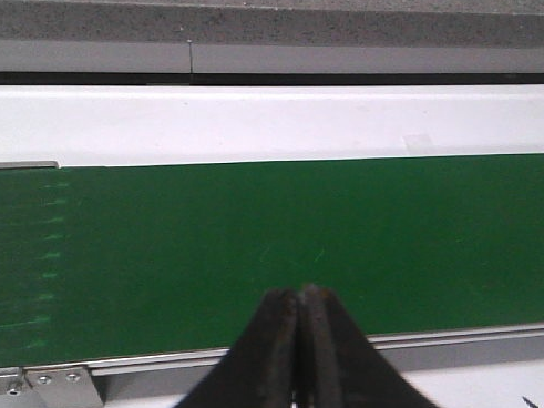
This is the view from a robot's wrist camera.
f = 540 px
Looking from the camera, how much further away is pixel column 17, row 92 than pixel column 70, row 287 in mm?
195 mm
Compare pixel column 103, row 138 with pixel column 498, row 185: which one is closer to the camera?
Pixel column 498, row 185
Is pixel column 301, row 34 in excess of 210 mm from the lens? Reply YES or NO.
YES
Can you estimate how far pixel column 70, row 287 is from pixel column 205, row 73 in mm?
296 mm
